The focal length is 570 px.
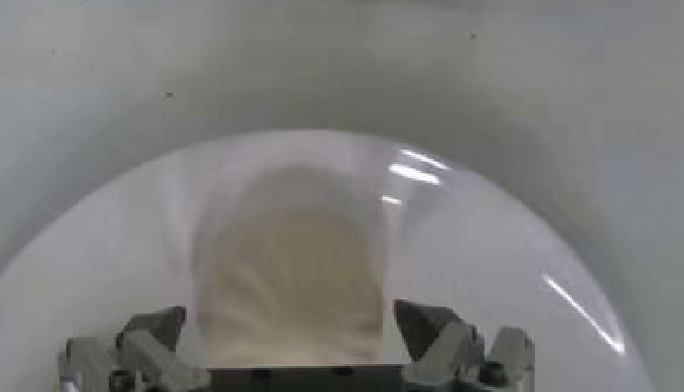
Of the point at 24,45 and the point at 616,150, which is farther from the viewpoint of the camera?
the point at 616,150

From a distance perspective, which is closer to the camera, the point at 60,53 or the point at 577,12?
the point at 60,53

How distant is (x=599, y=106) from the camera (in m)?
0.311

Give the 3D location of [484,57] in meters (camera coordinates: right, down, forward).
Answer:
(0.071, -0.070, 0.299)

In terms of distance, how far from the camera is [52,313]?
0.726 ft

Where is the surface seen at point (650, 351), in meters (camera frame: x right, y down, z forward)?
(0.152, 0.077, 0.301)

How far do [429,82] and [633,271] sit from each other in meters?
0.141

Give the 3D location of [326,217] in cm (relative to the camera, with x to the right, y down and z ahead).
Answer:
(-0.7, 0.9, 25.4)

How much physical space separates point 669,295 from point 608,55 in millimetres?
127

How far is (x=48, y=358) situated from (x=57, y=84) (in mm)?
121

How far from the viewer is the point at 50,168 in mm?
242

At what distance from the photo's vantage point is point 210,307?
242 millimetres

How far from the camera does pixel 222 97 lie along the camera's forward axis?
0.264 m

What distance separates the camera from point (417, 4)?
294 mm

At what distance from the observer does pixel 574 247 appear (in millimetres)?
298

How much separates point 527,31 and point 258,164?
0.162 m

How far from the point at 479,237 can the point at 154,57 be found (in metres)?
0.171

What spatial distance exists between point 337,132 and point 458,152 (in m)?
0.071

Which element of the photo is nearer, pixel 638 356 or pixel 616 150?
pixel 638 356

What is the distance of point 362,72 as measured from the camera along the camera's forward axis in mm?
282

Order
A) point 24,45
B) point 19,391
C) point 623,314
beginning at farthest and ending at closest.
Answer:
1. point 623,314
2. point 24,45
3. point 19,391

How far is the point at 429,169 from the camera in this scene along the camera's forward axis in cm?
25.9

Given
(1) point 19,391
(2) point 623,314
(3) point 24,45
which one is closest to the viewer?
(1) point 19,391
